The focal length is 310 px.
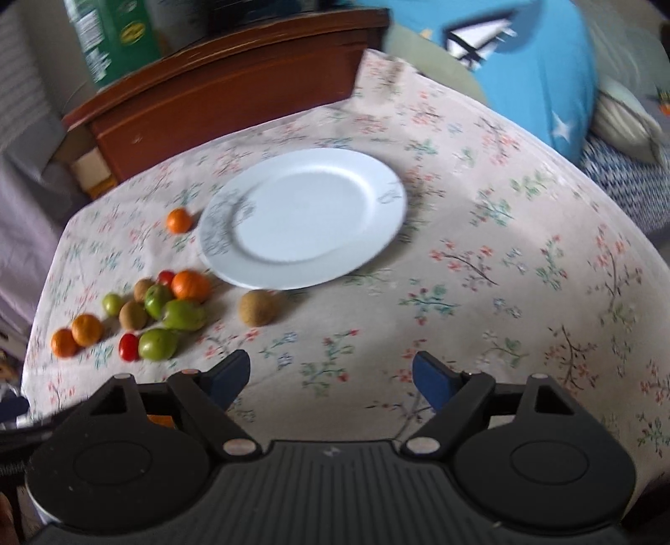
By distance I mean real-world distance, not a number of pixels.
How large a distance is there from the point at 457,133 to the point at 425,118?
0.186ft

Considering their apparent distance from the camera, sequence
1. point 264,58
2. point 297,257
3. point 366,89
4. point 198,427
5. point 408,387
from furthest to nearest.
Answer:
point 366,89
point 264,58
point 297,257
point 408,387
point 198,427

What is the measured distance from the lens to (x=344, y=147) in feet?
1.181

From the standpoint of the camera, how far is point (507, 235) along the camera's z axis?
0.819 ft

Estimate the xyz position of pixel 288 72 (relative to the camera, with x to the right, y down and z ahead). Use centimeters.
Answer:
(-5.9, -29.6, 36.7)

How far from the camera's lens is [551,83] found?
160 mm

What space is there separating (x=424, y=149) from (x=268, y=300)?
10.31 inches

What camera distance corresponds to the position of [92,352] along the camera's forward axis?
0.771 feet

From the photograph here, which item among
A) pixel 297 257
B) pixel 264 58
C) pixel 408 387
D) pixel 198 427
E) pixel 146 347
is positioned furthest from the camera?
pixel 264 58

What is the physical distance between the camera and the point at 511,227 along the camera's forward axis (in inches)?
10.01

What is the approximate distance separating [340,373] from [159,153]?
422mm

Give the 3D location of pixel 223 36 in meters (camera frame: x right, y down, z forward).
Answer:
(-0.136, -0.313, 0.289)

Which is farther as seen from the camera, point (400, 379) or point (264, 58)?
point (264, 58)

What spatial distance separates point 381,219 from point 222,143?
29.0 centimetres

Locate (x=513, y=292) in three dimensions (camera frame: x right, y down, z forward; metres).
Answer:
(0.143, 0.008, 0.215)

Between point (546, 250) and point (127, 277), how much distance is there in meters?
0.421

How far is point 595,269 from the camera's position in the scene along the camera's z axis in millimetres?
191

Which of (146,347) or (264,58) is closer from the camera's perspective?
(146,347)

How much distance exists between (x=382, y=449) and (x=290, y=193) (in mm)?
299

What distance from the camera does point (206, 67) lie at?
0.321 meters

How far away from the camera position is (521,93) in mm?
187

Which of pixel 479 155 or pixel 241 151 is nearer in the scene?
pixel 479 155

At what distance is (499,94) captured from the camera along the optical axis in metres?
0.209
